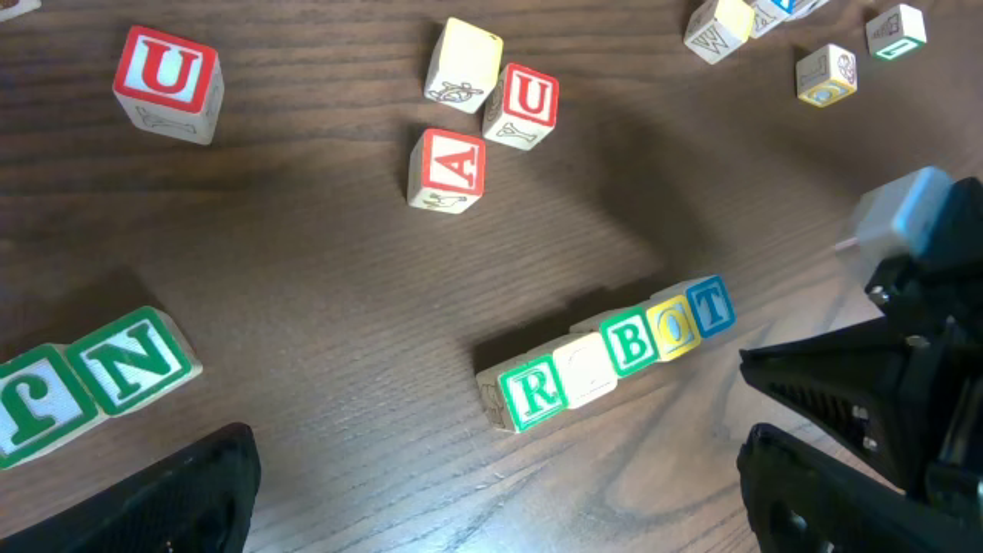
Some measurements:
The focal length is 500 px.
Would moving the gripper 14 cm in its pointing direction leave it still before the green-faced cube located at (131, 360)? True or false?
false
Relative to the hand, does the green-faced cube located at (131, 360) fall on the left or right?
left
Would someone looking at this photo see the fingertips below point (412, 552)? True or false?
false
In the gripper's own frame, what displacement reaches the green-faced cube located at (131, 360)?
left: 12.7 cm, down: 3.0 cm and forward: 7.2 cm
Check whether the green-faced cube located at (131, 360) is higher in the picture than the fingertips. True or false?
true
